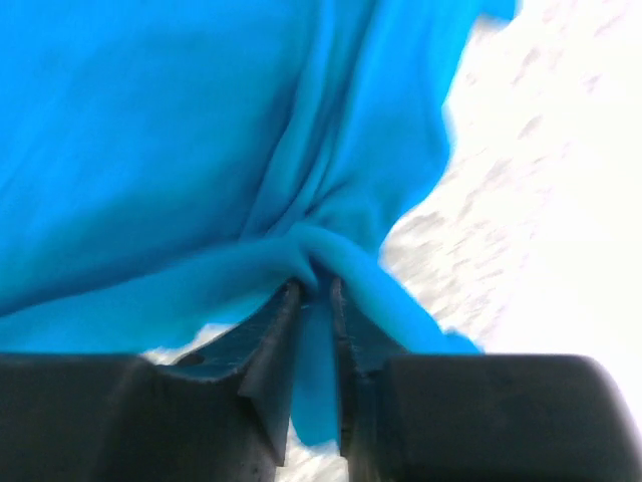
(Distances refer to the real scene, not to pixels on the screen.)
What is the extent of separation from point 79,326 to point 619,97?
1.724ft

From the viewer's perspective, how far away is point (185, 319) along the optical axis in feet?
0.644

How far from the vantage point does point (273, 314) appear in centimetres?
10.4

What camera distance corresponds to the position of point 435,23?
22.6 cm

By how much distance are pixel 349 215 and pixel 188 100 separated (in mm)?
106

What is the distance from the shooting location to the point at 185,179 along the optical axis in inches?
7.67

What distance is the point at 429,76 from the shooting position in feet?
0.771

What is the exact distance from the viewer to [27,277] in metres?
0.171

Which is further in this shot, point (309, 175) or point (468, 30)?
point (468, 30)

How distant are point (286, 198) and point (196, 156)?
0.170 ft

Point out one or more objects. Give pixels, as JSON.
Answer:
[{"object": "teal cloth", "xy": [316, 276]}]

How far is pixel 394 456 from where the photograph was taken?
3.0cm

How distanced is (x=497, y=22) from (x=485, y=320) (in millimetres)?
321

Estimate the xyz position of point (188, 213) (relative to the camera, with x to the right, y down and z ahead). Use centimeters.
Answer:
(-7.3, -1.4, 20.3)

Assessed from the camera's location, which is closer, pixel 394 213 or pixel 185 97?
pixel 185 97

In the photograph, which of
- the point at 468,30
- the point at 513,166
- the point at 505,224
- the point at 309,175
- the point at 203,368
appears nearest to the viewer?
the point at 203,368

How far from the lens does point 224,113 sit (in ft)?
0.635

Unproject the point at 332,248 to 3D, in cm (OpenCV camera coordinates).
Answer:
(0.1, 0.4, 16.4)
